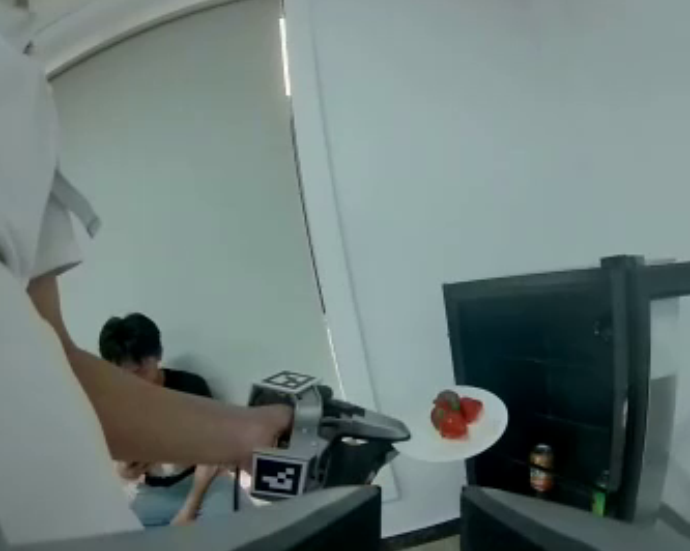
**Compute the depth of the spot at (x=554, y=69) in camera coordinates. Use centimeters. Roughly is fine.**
About 98 cm

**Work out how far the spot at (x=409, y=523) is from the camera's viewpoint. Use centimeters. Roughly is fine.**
About 98 cm

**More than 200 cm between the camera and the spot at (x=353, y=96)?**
No

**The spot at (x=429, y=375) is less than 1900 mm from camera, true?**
Yes

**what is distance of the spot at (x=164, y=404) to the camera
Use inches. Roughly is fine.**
About 12 in

